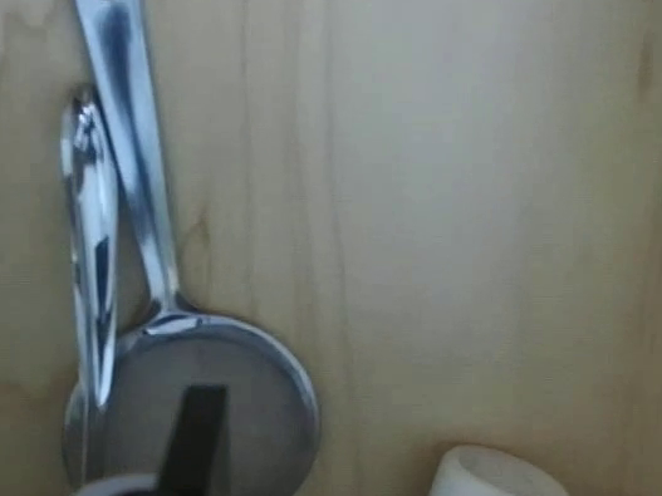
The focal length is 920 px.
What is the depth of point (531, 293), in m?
0.283
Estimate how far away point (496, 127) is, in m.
0.265
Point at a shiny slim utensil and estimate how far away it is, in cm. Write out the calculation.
Pixel: (87, 152)
Edges: (88, 88), (93, 478)
Size in the image = √((93 − 88)² + (478 − 88)²) = 390 px
True size ≈ 11.1 cm
Depth = focal length × true size / size in the image = 920 × 11.1 / 390 = 26.2 cm
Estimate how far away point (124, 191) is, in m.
0.247
